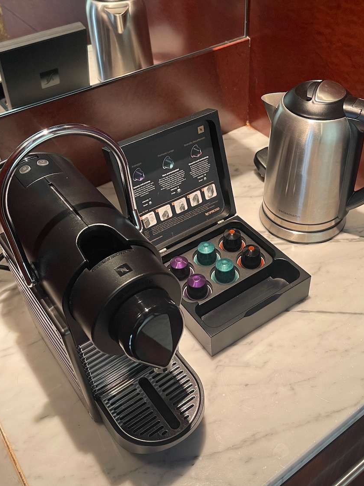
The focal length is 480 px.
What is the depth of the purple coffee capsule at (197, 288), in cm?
67.8
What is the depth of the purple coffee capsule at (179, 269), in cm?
69.6
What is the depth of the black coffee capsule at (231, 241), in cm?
74.5
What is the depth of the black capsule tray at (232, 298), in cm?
71.0
